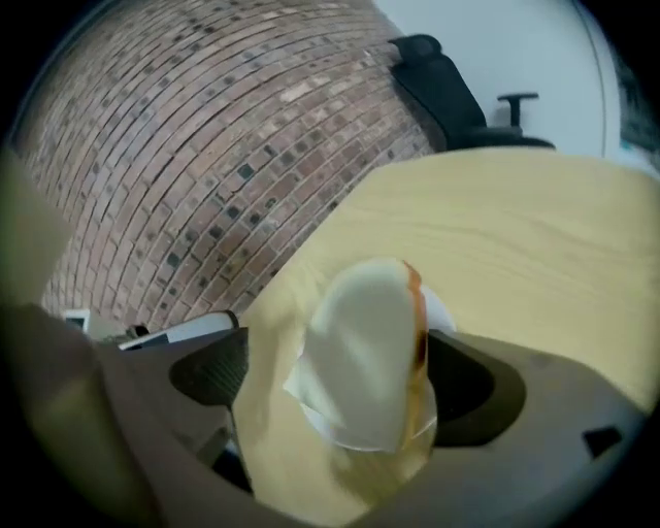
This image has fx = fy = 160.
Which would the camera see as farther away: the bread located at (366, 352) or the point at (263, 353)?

The point at (263, 353)

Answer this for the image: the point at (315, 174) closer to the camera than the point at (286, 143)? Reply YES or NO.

NO

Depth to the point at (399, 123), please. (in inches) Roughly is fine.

23 inches

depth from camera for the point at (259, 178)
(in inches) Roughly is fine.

17 inches

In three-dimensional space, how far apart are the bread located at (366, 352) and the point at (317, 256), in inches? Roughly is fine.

9 inches

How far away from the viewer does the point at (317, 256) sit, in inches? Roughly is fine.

12 inches

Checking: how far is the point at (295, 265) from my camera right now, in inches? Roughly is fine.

14 inches

